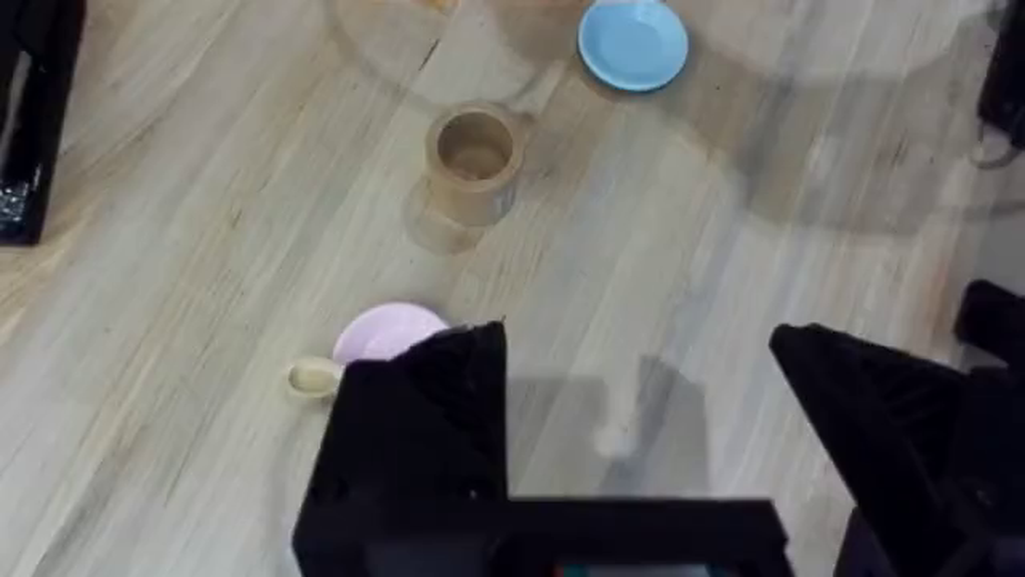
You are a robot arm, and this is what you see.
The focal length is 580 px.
Check whether the width of the tan container @ (474,135) is under 8 cm. Yes.
Find the distance between the tan container @ (474,135) and the camera. In cm, please. 36.0 cm.
How far away from the viewer does the pink plate @ (393,326) sit in cm? 36.2 cm.
